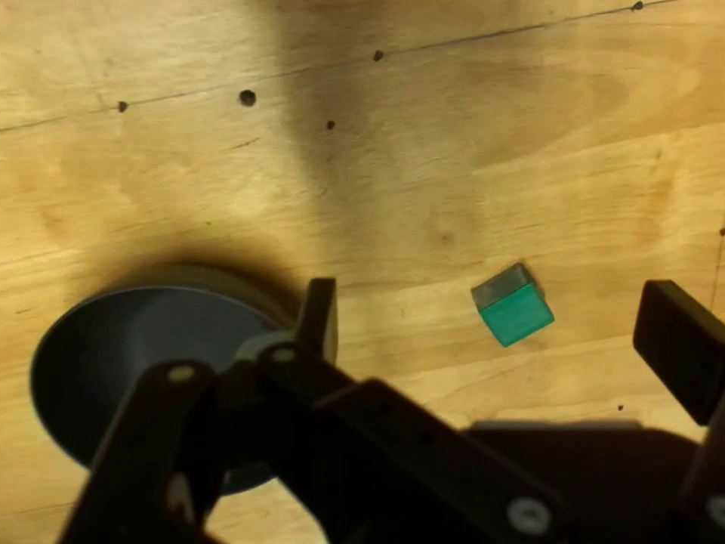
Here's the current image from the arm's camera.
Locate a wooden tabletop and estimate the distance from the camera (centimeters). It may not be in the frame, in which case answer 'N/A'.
546,173, 34.1 cm
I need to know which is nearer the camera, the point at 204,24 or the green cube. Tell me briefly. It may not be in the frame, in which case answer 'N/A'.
The point at 204,24.
